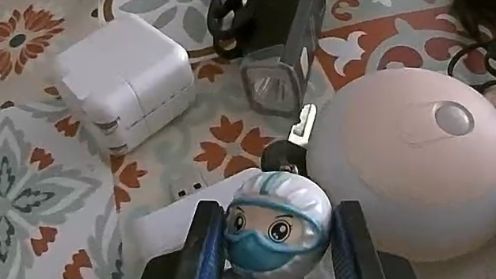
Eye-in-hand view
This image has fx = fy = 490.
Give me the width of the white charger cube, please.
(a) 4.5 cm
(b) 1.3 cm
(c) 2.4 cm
a
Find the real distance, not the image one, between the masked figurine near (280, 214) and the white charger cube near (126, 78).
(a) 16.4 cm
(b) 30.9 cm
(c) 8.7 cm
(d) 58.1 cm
c
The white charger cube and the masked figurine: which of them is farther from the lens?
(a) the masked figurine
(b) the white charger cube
b
